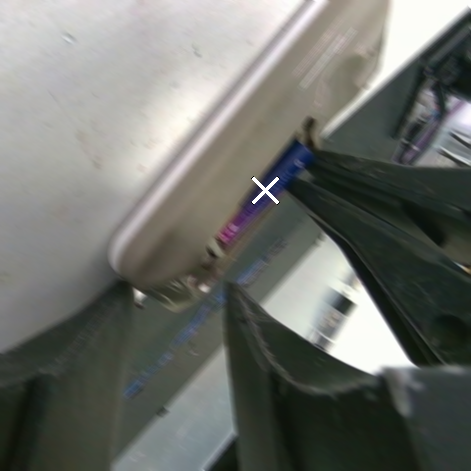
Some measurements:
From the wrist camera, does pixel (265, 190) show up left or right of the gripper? Right.
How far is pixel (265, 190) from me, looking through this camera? 14.5 cm.
